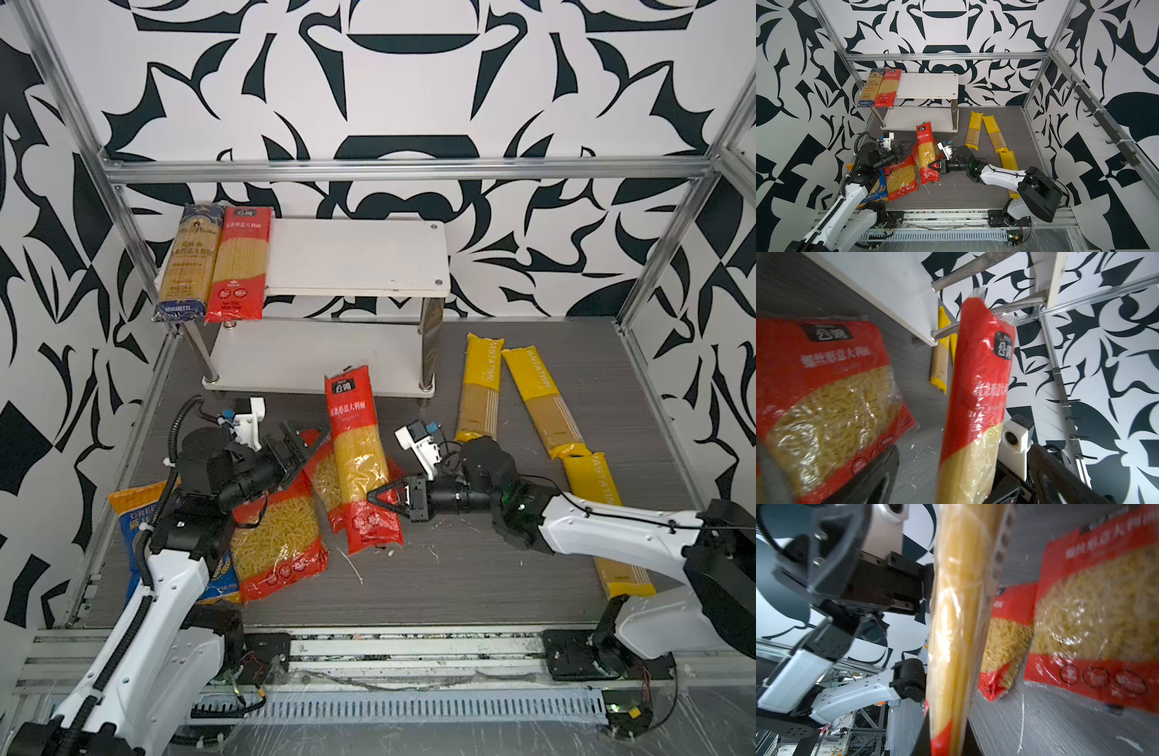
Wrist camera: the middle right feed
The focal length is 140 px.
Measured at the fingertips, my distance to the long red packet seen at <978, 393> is 4.8 cm.
